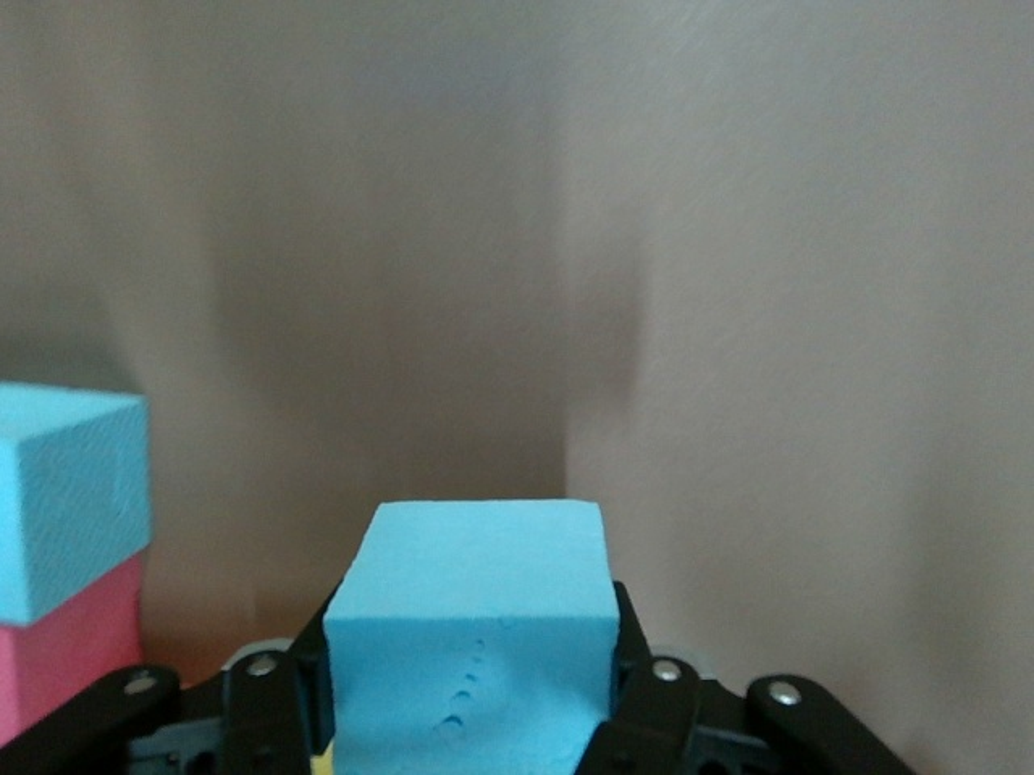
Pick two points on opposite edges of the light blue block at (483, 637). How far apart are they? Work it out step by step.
Actual size ~ 5.7 cm
Edge pixels: (327, 637), (616, 637)
Size in the image = 616 - 327 = 289 px
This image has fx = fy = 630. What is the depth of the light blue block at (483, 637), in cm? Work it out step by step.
Depth = focal length * actual size / size in the image = 630 * 5.7 / 289 = 12.4 cm
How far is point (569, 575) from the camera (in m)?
0.136
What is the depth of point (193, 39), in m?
0.206
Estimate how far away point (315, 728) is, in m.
0.120
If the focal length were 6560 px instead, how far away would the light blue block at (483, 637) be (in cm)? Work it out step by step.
Depth = focal length * actual size / size in the image = 6560 * 5.7 / 289 = 129.4 cm
